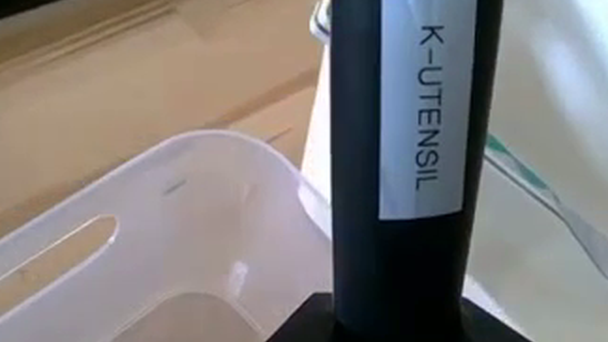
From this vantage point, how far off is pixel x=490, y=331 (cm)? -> 8.6cm.
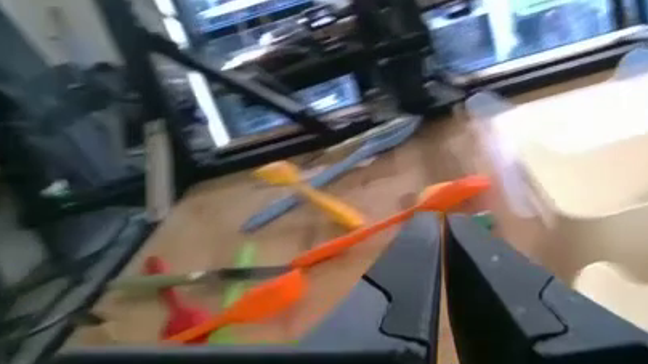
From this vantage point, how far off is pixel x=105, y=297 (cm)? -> 57.0cm.
